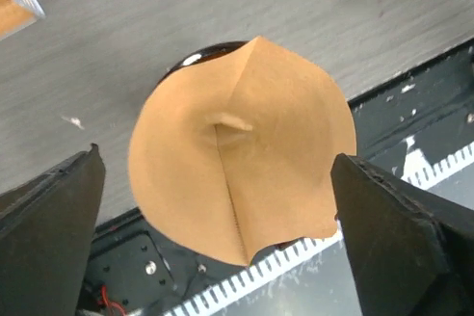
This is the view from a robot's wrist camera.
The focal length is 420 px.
Q1. narrower than 5 cm, the brown paper coffee filter?
A1. No

Q2. Where along the depth axis is the brown paper coffee filter, counting from the camera? Tell me briefly.
A2. In camera coordinates, the brown paper coffee filter has a depth of 26.0 cm.

